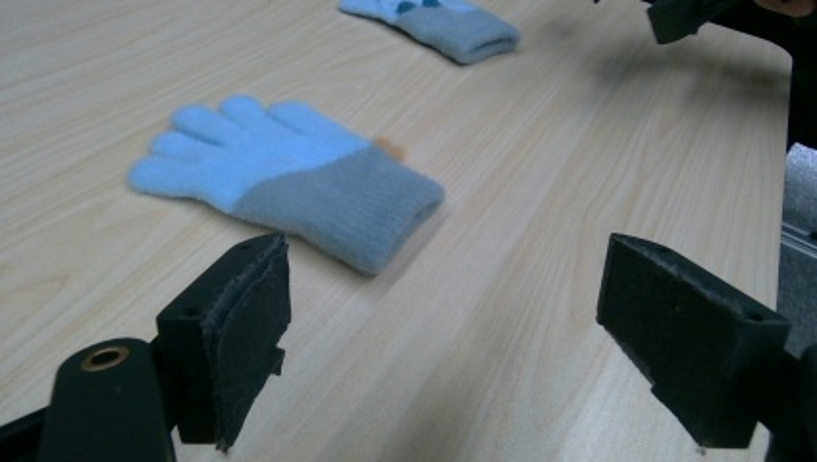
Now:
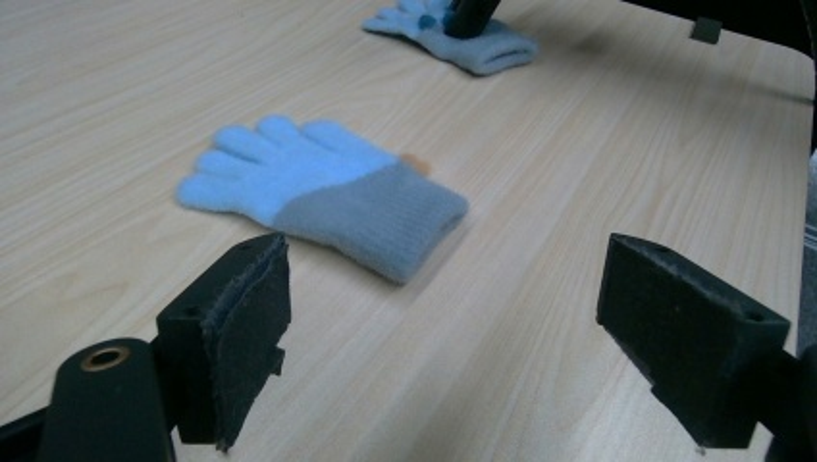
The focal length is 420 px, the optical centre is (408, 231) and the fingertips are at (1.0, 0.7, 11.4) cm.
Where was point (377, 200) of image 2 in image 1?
[348, 186]
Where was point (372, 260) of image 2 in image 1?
[341, 250]
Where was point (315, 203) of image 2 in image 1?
[280, 188]
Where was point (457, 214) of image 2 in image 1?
[432, 202]
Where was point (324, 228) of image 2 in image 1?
[290, 215]
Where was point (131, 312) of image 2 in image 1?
[73, 307]
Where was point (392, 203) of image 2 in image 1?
[363, 189]
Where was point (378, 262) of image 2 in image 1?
[347, 252]
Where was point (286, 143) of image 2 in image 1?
[251, 125]
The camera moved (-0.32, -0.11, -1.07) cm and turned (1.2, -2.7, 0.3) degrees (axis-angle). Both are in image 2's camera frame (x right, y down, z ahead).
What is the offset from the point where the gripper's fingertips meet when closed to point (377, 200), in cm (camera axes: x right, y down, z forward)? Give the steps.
In image 1: (348, 186)
Lens distortion: small
Corrected for the turn = (348, 186) rotated by (-1.2, 2.7, -0.3) degrees = (368, 195)
Parallax in x = 368 − 377 = -9 px, too small to triangulate
Depth by eye ≈ 18.9 cm
Right of the camera = (x − centre x) × depth ÷ focal length = (377 − 408) × 18.9 ÷ 420 = -1.4 cm
Down from the camera = (y − centre y) × depth ÷ focal length = (200 − 231) × 18.9 ÷ 420 = -1.4 cm
Offset = (right, down, depth) − fingertips = (-1.4, -1.4, 18.9) − (1.0, 0.7, 11.4) = (-2.4, -2.1, 7.5) cm
Between the fingers? no
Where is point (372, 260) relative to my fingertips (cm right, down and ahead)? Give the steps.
In image 1: (341, 250)
Lens distortion: small
Corrected for the turn = (341, 250) rotated by (-1.2, 2.7, -0.3) degrees = (361, 259)
Parallax in x = 361 − 372 = -11 px
Pixels from centre = 361 − 408 = -47 px
Depth = (focal length × move right − pixels from centre × move ahead) ÷ parallax = (420 × (-0.32) − (-47) × (-1.07)) ÷ (-11) = (-134.4 − 50.29) ÷ (-11) = -184.69 ÷ (-11) = 16.8 cm
Right of the camera = (x − centre x) × depth ÷ focal length = (372 − 408) × 16.8 ÷ 420 = -1.4 cm
Down from the camera = (y − centre y) × depth ÷ focal length = (260 − 231) × 16.8 ÷ 420 = 1.2 cm
Offset = (right, down, depth) − fingertips = (-1.4, 1.2, 16.8) − (1.0, 0.7, 11.4) = (-2.4, 0.5, 5.4) cm
Between the fingers? no
